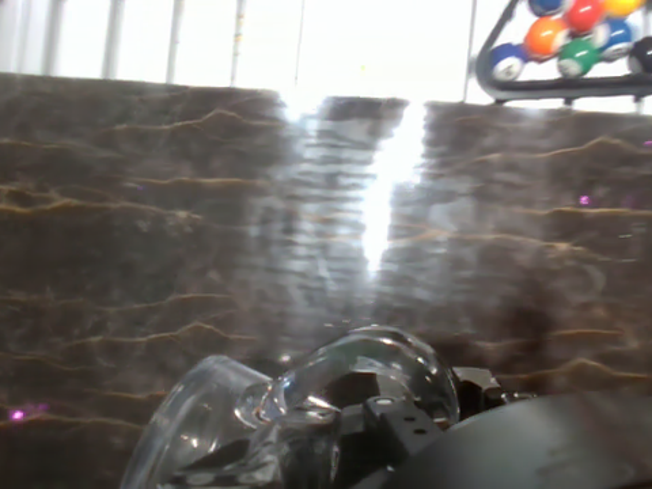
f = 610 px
> Range to the spot at pixel (554, 116), in cm?
Roughly 41.1 cm.
> Please report the distance between the lens and the spot at pixel (374, 133). [cm]
Roughly 41.9 cm.
> Tell me the distance between the camera and the spot at pixel (86, 90). [cm]
Roughly 43.6 cm.
> Distance of the spot at pixel (374, 133) relative to the spot at pixel (554, 116), in cm?
Roughly 12.0 cm.
> What is the distance between the camera and the spot at pixel (78, 279), in cm?
Roughly 42.6 cm.
